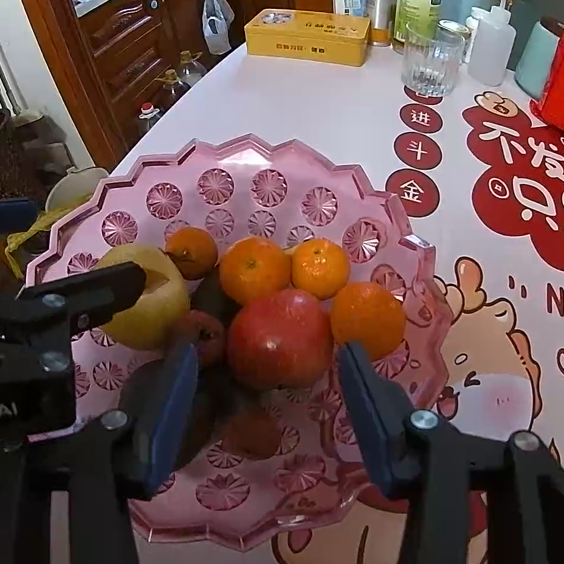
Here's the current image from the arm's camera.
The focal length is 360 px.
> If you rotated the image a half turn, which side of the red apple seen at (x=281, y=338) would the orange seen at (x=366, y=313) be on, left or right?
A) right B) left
B
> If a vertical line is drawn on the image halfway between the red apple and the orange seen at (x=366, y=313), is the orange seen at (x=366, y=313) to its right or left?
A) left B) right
B
